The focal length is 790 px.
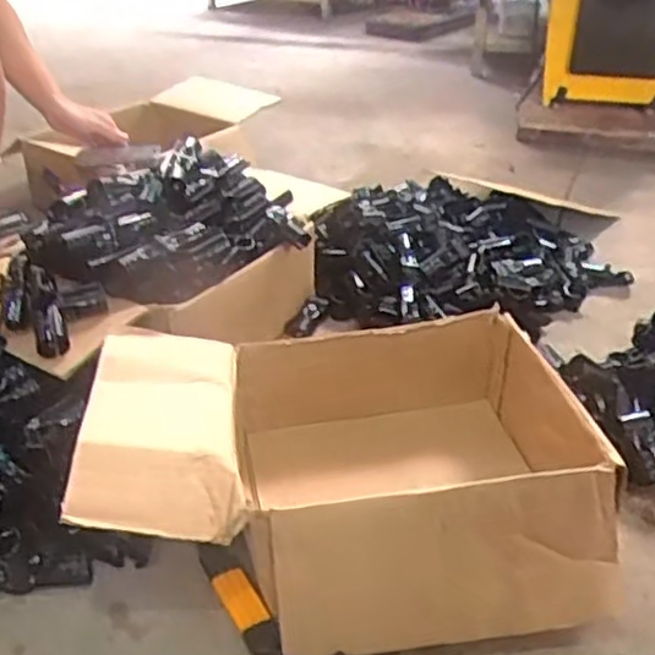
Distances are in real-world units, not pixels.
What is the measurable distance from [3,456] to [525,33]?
7.997 feet

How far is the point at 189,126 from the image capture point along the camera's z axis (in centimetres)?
191.6

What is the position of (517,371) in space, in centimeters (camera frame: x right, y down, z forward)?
(21.9, 5.1, 91.5)

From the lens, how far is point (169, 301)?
0.969 metres

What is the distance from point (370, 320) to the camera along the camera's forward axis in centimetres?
114.4

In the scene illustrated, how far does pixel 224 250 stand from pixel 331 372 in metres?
0.232

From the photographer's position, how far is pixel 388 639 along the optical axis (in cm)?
66.6

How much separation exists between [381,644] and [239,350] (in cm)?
35.2

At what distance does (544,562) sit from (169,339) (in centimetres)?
44.5

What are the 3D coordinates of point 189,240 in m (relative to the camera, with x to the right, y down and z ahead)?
(-0.178, -0.112, 1.016)

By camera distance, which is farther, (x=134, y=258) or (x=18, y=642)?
(x=134, y=258)

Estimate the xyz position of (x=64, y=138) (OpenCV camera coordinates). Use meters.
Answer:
(-0.572, -0.410, 1.710)

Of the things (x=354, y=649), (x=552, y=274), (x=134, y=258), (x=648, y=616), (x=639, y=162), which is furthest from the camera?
(x=639, y=162)

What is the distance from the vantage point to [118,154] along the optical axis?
1.588m

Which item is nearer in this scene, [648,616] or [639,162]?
[648,616]

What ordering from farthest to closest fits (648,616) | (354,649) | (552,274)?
(552,274)
(648,616)
(354,649)

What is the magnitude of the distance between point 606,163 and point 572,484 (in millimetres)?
1253

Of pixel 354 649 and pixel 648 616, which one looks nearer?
pixel 354 649

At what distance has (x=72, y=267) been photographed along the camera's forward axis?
1023 mm

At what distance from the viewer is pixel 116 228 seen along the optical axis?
103.3 centimetres

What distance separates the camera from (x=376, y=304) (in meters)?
1.143

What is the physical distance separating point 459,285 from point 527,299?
10.0 cm

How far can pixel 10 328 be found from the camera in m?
0.941
